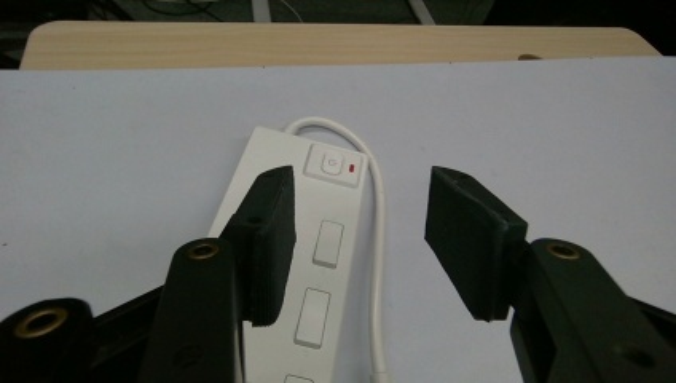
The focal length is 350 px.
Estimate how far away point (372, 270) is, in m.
0.21
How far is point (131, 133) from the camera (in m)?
0.26
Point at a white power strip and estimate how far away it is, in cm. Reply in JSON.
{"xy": [292, 347], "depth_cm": 17.5}
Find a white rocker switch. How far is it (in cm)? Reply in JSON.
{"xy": [316, 302], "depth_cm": 18.9}
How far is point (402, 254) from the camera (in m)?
0.24
